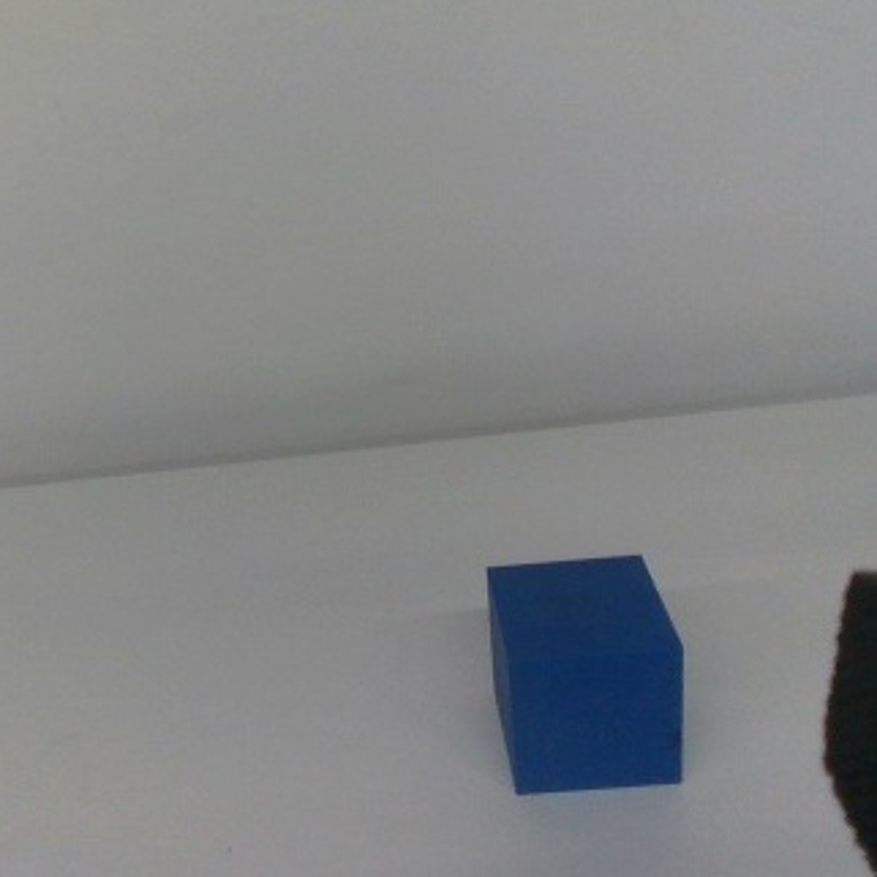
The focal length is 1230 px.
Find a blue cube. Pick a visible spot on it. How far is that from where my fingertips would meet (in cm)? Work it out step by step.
Where the fingertips would meet: pixel (349, 689), depth ≈ 11.9 cm
Blue cube: pixel (586, 674), depth ≈ 35.3 cm
Forward = object depth − fingertip depth = 35.3 − 11.9 = 23.4 cm
Right of the fingertips ≈ 7.5 cm
Down from the fingertips ≈ 5.2 cm
Distance = √(forward² + right² + down²) = √(23.4² + 7.5² + 5.2²) = 25.1 cm
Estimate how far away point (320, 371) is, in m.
0.633
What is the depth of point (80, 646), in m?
0.471
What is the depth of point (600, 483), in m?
0.544
